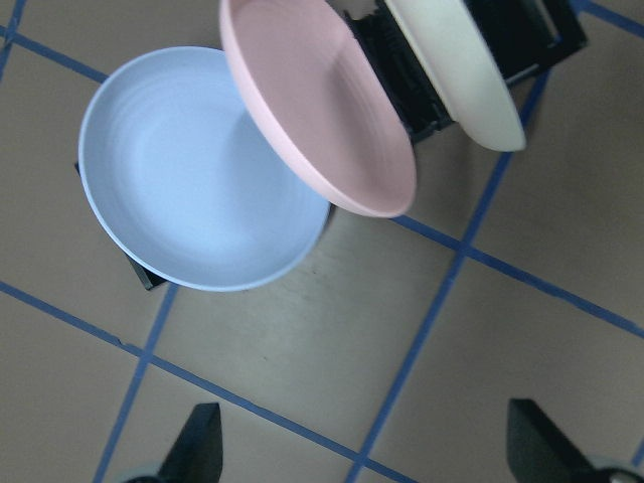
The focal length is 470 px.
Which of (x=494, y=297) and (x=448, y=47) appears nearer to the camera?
(x=448, y=47)

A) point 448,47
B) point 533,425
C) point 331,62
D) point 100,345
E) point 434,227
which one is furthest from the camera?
point 100,345

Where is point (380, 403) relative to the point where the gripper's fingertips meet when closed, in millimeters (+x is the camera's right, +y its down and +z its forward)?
(39, 94, 276)

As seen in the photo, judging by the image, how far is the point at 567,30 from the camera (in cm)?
37.0

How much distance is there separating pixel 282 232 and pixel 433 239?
13.4 cm

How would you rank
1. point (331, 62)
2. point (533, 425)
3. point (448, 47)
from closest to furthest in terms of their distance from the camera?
1. point (533, 425)
2. point (448, 47)
3. point (331, 62)

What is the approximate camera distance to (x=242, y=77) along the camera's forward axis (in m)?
0.27

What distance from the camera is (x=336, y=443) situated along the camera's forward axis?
44.4 cm

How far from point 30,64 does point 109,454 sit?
38.1 cm

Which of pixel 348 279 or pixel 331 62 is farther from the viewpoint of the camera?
pixel 348 279

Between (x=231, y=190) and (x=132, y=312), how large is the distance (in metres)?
0.15

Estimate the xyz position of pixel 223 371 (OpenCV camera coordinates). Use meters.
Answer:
(-0.098, 0.125, 0.445)

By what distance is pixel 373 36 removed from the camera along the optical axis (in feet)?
1.25

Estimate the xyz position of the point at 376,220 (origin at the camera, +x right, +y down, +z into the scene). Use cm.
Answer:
(4.5, -1.8, 41.5)

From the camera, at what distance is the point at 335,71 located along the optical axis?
36.4 centimetres

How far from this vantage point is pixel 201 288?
15.38 inches

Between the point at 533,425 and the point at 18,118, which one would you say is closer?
the point at 533,425

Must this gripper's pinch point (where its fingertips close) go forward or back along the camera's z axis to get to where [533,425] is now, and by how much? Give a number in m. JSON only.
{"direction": "back", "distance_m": 0.032}

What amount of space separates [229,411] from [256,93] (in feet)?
1.02

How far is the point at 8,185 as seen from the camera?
439mm

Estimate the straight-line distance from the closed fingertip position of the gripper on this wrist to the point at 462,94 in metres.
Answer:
0.24

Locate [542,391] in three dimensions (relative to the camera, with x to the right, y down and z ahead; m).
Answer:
(0.197, 0.137, 0.422)

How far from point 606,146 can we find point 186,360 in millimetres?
421

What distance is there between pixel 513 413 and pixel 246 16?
276 mm

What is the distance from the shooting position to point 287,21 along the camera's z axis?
33.9cm

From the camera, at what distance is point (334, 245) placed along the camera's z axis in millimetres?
421

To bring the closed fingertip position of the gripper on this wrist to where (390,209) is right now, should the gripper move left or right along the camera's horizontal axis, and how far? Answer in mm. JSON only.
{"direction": "right", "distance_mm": 33}
